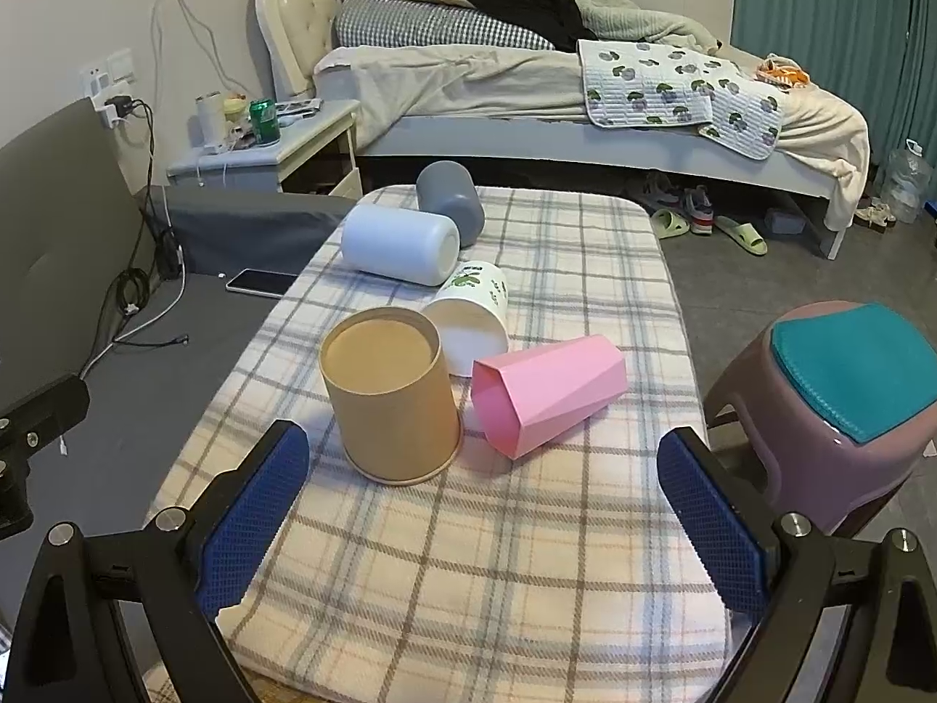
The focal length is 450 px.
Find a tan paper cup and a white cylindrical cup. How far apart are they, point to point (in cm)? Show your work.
Tan paper cup: at (390, 393), depth ≈ 22.8 cm
White cylindrical cup: at (400, 245), depth ≈ 40.9 cm
Difference across the image ≈ 10.5 cm
Depth difference = 40.9 - 22.8 = 18.1 cm
Total distance = sqrt(difference across the image^2 + depth difference^2) = sqrt(10.5^2 + 18.1^2) = 20.9 cm
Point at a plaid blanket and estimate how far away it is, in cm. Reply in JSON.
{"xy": [485, 576], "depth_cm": 22.3}
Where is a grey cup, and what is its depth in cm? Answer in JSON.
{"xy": [451, 202], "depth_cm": 46.0}
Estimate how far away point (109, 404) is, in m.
0.532
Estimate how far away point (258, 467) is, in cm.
8.4
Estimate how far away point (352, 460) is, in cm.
28.3
